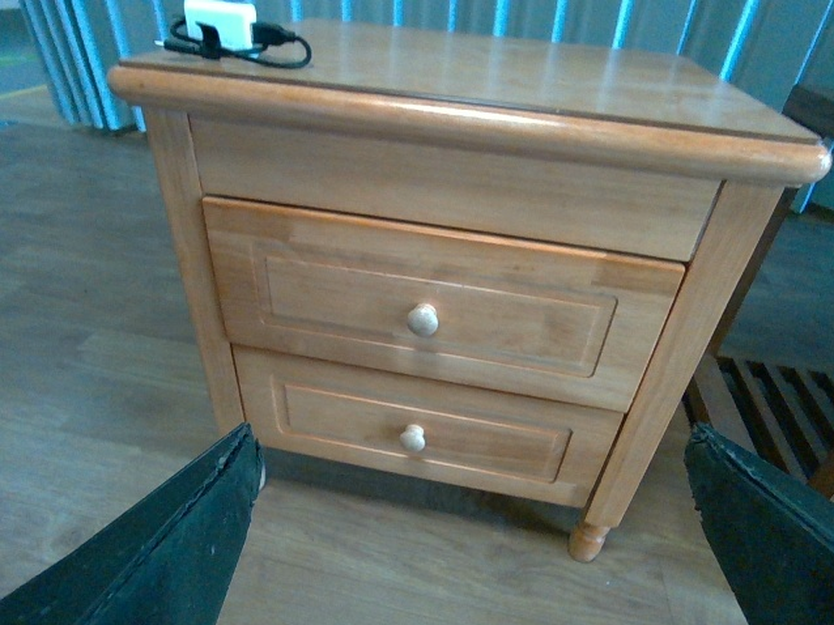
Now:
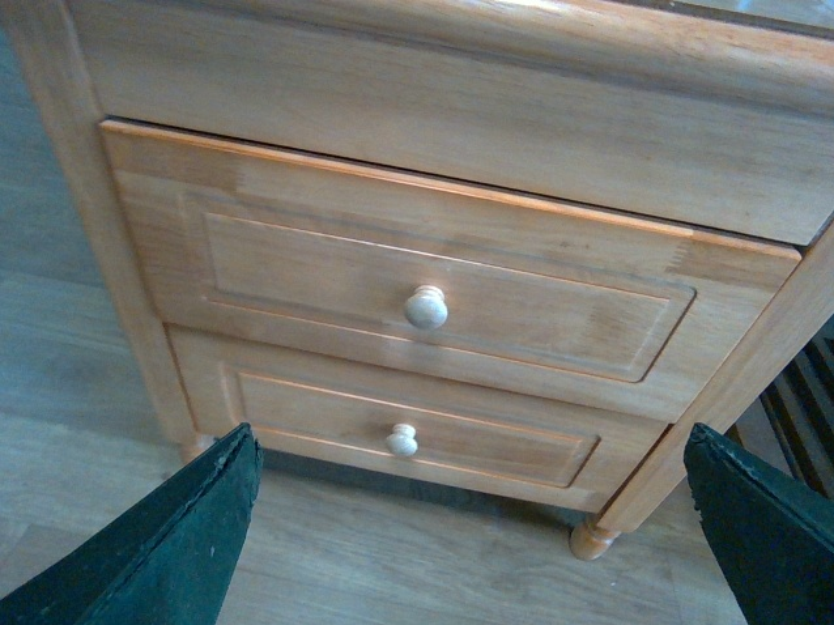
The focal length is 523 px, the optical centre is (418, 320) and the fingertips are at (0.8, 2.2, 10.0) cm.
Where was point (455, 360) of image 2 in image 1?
[449, 364]
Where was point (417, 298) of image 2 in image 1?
[416, 312]
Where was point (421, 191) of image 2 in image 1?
[414, 235]
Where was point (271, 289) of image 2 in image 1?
[311, 312]
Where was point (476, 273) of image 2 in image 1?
[457, 293]
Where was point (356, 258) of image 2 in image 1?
[372, 285]
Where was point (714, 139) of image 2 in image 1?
[605, 190]
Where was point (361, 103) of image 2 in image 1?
[372, 179]
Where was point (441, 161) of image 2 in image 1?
[426, 214]
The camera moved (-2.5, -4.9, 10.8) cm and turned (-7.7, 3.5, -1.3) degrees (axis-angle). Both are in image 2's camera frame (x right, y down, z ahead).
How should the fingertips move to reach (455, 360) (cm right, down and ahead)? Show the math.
In image 1: (449, 364)
Lens distortion: small
Without the rotation = (449, 364) rotated by (7.7, -3.5, 1.3) degrees = (417, 294)
Disparity in y = 294 - 360 = -66 px
Pixels from centre = 294 - 320 = -26 px
Depth = (focal length * move down - pixels from centre * move ahead) / disparity = (523 * (-4.9) - (-26) * 10.8) / (-66) = (-2562.7 - (-280.8)) / (-66) = -2281.9 / (-66) = 34.6 cm
Right of the camera = (x - centre x) * depth / focal length = (455 - 418) * 34.6 / 523 = 2.4 cm
Down from the camera = (y - centre y) * depth / focal length = (360 - 320) * 34.6 / 523 = 2.6 cm
Offset = (right, down, depth) - fingertips = (2.4, 2.6, 34.6) - (0.8, 2.2, 10.0) = (1.6, 0.4, 24.6) cm
Would closing now pinch that exact spot? no
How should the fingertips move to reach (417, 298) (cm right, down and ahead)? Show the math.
In image 1: (416, 312)
Lens distortion: small
Without the rotation = (416, 312) rotated by (7.7, -3.5, 1.3) degrees = (385, 241)
Disparity in y = 241 - 298 = -57 px
Pixels from centre = 241 - 320 = -79 px
Depth = (focal length * move down - pixels from centre * move ahead) / disparity = (523 * (-4.9) - (-79) * 10.8) / (-57) = (-2562.7 - (-853.2)) / (-57) = -1709.5 / (-57) = 30.0 cm
Right of the camera = (x - centre x) * depth / focal length = (417 - 418) * 30.0 / 523 = -0.1 cm
Down from the camera = (y - centre y) * depth / focal length = (298 - 320) * 30.0 / 523 = -1.3 cm
Offset = (right, down, depth) - fingertips = (-0.1, -1.3, 30.0) - (0.8, 2.2, 10.0) = (-0.9, -3.5, 20.0) cm
Would closing now pinch that exact spot? no
